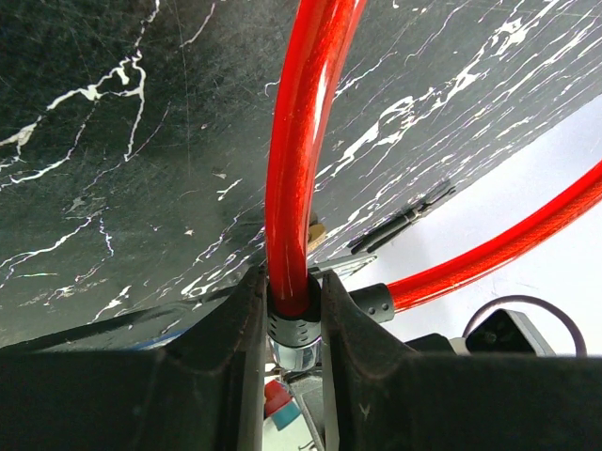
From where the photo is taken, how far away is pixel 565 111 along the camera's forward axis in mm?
561

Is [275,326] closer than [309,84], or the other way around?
[309,84]

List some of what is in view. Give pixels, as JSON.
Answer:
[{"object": "red cable lock", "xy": [294, 188]}]

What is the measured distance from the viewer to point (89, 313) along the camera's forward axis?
0.225 m

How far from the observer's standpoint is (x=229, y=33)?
105 millimetres

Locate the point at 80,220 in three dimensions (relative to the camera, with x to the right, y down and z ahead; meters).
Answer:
(-0.077, -0.002, 0.142)

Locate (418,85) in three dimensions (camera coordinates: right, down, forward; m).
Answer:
(0.058, -0.069, 0.201)

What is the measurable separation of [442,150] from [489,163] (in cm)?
28.6

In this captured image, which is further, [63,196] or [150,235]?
[150,235]

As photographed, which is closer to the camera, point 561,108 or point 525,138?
point 561,108

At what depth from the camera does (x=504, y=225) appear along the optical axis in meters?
0.695

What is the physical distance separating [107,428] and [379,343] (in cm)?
5.4

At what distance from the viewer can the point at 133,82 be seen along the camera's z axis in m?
0.102

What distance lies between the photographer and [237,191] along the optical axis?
192mm

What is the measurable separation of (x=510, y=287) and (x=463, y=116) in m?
0.505

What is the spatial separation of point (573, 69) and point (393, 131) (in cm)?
23.8

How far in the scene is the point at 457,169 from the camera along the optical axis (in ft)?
1.591

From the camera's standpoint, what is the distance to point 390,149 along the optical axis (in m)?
0.267
